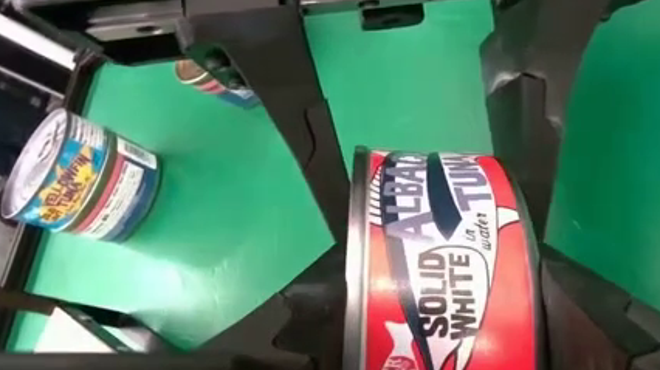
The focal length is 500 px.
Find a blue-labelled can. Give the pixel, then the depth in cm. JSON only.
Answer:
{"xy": [79, 178], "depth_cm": 37.0}

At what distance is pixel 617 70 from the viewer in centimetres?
18.0

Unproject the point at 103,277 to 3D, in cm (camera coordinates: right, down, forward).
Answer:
(-17.4, 7.2, 41.7)

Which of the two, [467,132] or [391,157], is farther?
[467,132]

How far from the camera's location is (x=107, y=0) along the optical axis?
0.12 m

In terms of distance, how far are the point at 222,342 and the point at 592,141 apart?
0.16 metres

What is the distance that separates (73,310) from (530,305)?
326 millimetres

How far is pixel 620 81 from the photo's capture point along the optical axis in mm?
178

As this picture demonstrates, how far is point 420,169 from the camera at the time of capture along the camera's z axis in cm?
9.9

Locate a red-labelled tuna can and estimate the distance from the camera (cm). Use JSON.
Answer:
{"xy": [437, 288], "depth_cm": 8.1}

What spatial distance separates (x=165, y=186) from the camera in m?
0.40

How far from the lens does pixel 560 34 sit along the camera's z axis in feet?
0.40

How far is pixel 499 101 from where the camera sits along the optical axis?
0.479ft

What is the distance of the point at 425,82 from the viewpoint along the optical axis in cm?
25.1

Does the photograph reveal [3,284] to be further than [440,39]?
Yes

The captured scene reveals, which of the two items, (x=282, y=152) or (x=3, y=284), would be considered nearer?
(x=282, y=152)

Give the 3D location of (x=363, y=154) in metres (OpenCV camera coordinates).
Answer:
(0.007, -0.007, 0.105)

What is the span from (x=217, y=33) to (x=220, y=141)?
0.26 m

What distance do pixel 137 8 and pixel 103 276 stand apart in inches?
13.42
